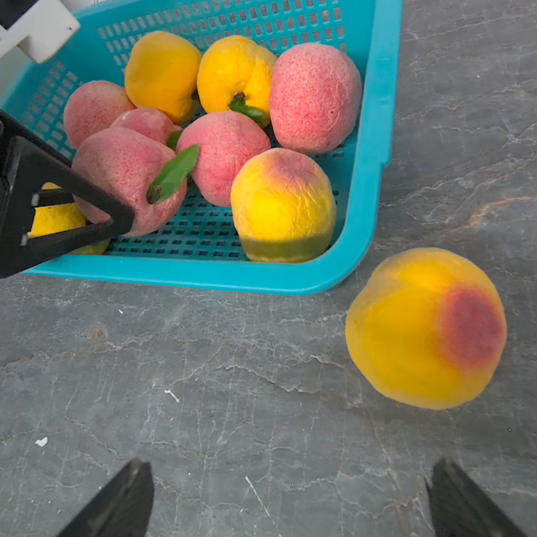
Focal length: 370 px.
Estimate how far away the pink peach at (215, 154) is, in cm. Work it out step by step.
Real size: about 6.4 cm
Edge pixels: (196, 183), (243, 115)
Size in pixels = sqrt((243 - 196)^2 + (183 - 115)^2) = 83 px
Distance from the camera = focal length * real size / size in pixels = 370 * 6.4 / 83 = 28.5 cm
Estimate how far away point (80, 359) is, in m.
0.313
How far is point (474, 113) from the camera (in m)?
0.294
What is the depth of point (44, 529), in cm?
25.7
